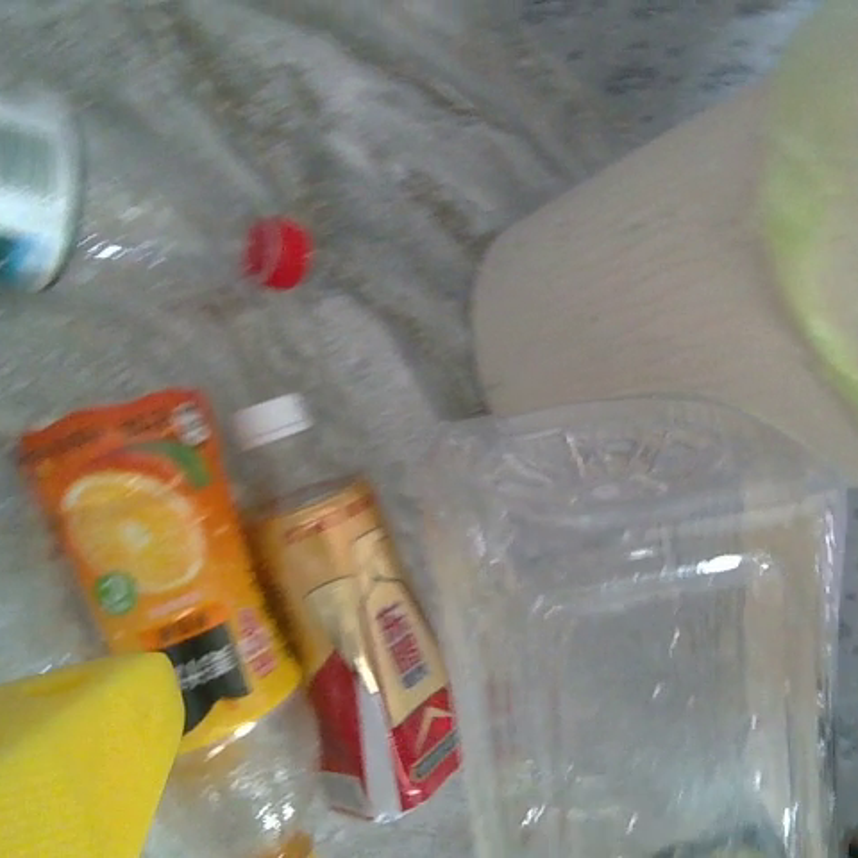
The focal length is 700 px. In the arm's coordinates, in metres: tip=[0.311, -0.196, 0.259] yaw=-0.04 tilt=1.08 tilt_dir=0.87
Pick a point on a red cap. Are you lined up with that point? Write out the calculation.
Red cap: at (281, 249)
Going straight down, the gripper lands at: (9, 674)
Error right in the picture ~ 0.053 m
Error up in the picture ~ 0.177 m
Picture right, in the arm's axes = (cos(yaw), sin(yaw)) = (cos(-0.04), sin(-0.04)) = (0.999, -0.040)
Picture up, in the arm's axes = (-sin(yaw), cos(yaw)) = (0.040, 0.999)
Move = error right * picture right + error up * picture up = 0.053 * (0.999, -0.040) + 0.177 * (0.040, 0.999) = (0.060, 0.175) m
New position = tip + move = (0.311, -0.196) + (0.060, 0.175) = (0.371, -0.021) m
Length of the move = sqrt(0.060**2 + 0.175**2) = 0.185 m
Lined up (within 0.02 m)? 0.185 >= 0.02, so no
